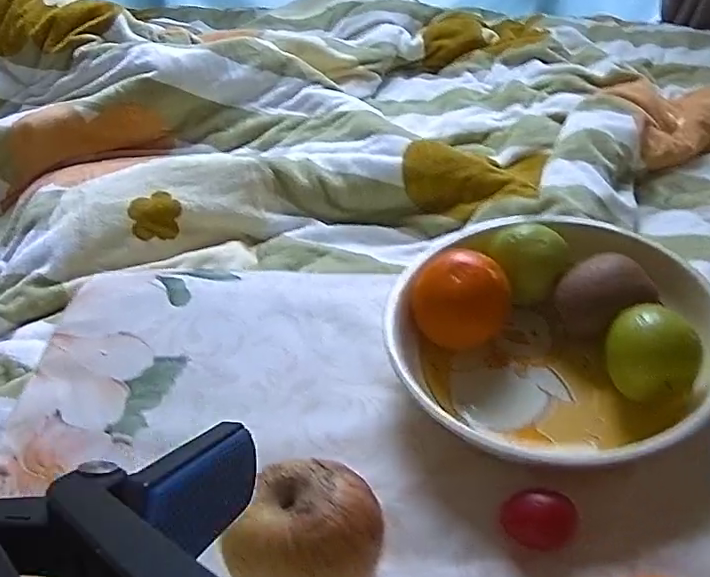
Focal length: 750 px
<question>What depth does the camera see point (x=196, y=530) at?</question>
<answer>12 cm</answer>
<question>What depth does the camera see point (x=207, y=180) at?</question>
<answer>86 cm</answer>
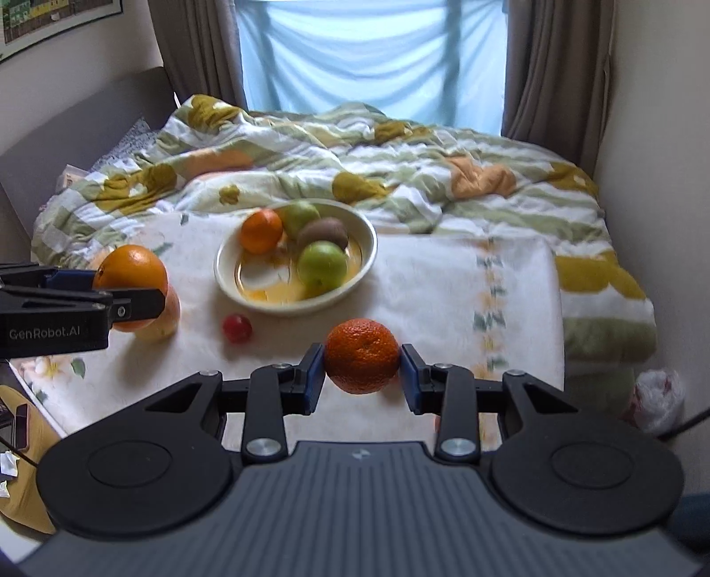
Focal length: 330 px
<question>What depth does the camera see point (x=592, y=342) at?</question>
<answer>43 cm</answer>
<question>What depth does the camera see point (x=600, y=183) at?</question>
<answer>99 cm</answer>
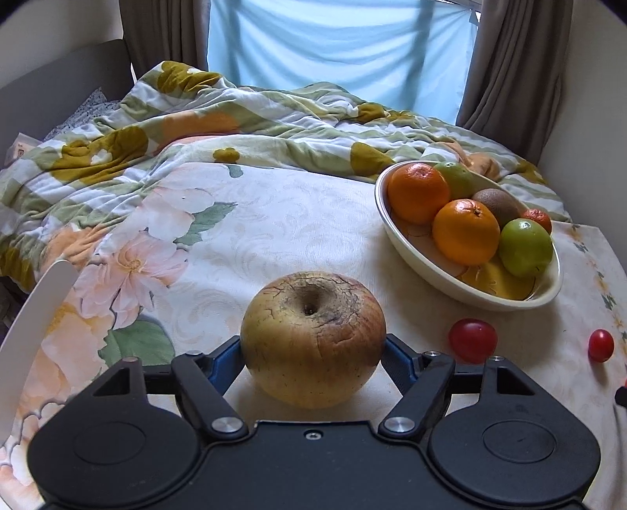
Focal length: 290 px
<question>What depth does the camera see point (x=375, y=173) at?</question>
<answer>64 cm</answer>
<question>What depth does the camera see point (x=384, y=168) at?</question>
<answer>63 cm</answer>
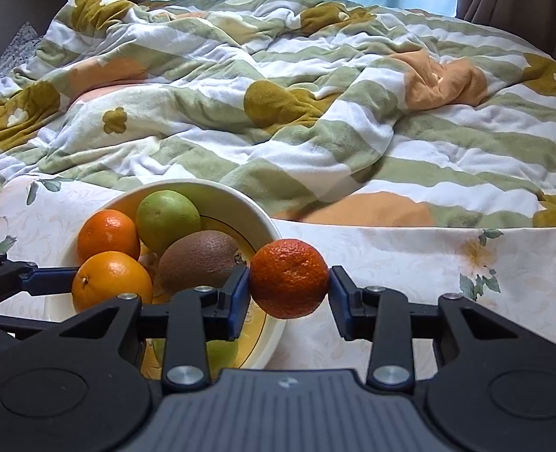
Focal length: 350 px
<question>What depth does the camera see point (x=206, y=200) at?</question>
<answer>28 cm</answer>
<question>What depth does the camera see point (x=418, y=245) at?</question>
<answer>27 cm</answer>
